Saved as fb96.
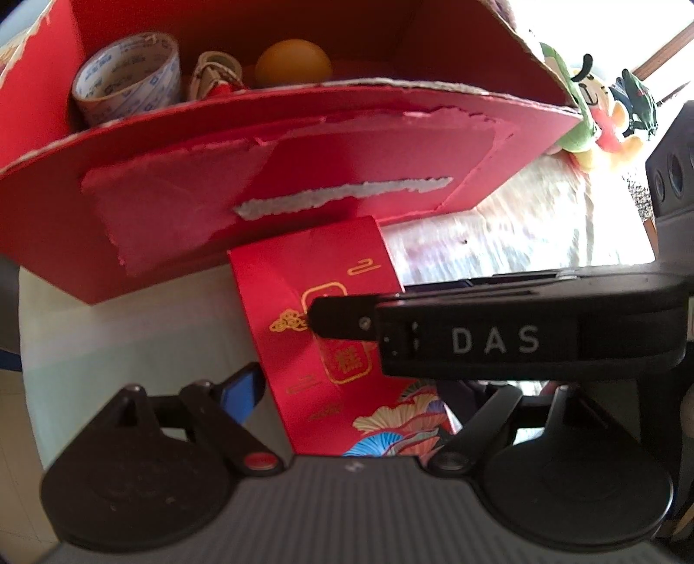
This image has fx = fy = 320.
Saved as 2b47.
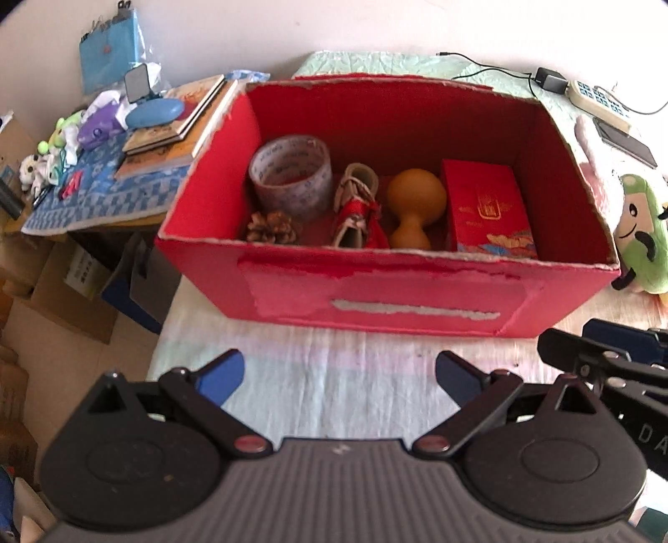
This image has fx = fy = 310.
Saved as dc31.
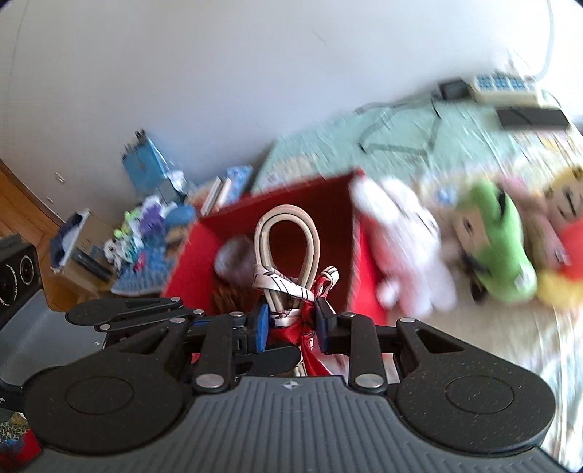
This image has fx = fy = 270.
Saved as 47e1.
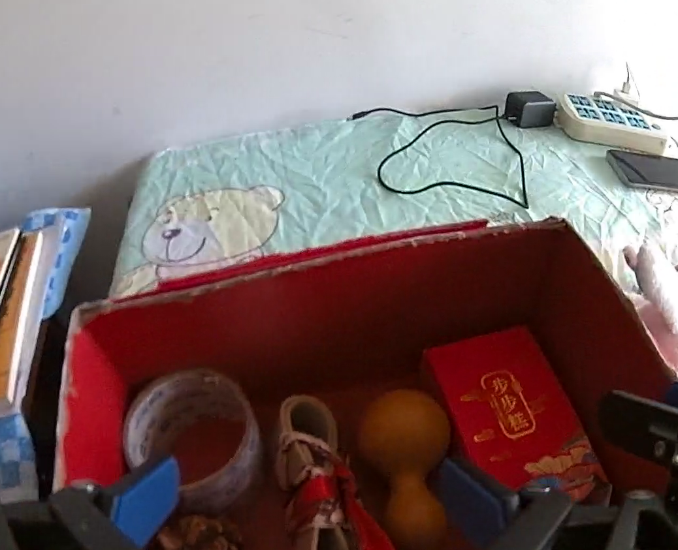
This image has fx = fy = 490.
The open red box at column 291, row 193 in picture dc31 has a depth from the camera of 0.366m.
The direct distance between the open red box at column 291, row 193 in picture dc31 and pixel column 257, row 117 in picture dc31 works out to 0.491m.
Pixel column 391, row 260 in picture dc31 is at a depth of 0.250m.
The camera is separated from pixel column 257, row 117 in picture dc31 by 0.747m.
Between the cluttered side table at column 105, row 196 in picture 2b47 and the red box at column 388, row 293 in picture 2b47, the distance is 0.515m.
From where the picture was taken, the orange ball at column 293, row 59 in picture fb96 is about 0.178m away.
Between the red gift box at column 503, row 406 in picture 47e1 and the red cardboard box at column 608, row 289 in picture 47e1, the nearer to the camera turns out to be the red cardboard box.
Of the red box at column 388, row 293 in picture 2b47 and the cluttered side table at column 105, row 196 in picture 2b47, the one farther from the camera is the cluttered side table.
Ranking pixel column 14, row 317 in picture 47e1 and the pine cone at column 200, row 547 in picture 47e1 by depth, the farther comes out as pixel column 14, row 317 in picture 47e1.
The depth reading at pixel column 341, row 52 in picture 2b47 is 0.548m.
